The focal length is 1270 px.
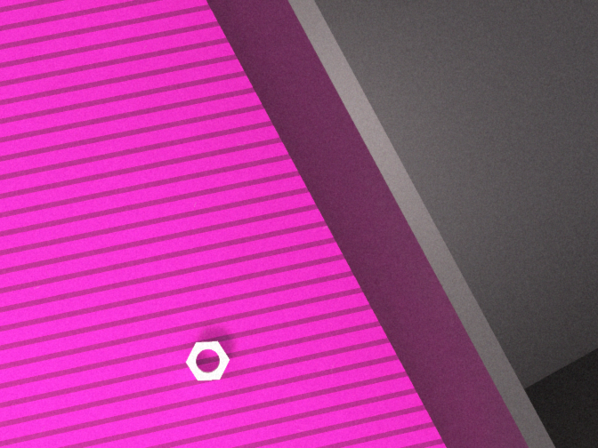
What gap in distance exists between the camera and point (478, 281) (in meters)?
0.67

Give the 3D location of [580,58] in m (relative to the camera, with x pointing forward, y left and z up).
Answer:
(0.683, -0.151, 0.089)

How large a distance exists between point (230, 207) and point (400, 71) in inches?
4.57

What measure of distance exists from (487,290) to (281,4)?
0.26m

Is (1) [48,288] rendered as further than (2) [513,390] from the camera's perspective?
Yes

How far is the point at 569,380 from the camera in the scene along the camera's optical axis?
2.074 ft

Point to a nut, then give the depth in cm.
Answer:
(210,374), 65.0 cm

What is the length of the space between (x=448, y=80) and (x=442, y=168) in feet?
0.15

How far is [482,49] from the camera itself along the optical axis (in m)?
0.68

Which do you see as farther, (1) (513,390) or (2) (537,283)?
(2) (537,283)

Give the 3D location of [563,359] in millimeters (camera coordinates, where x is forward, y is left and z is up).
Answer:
(672, -140, -72)

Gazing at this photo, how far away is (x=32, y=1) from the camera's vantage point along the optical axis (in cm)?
66.5

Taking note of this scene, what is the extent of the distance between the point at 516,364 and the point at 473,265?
0.06 m

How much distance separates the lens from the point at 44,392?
653mm

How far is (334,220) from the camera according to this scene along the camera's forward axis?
63.2cm

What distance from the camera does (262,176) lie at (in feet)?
2.19

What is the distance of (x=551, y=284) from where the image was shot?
2.211 feet

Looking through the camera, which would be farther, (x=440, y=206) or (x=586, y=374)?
(x=440, y=206)
